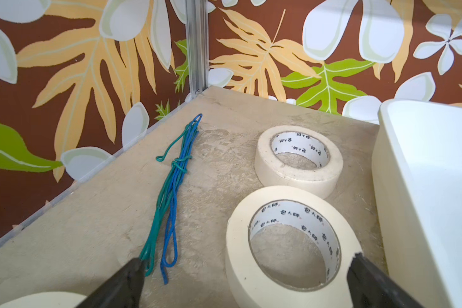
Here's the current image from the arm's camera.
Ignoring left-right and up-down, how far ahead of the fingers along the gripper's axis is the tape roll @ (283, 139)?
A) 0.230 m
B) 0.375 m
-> A) 0.230 m
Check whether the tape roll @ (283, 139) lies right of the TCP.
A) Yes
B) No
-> A) Yes
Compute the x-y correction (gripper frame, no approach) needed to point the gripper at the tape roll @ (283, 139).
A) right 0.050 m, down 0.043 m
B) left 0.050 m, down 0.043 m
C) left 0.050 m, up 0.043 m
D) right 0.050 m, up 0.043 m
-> A) right 0.050 m, down 0.043 m
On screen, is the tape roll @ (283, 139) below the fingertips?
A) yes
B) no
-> B) no
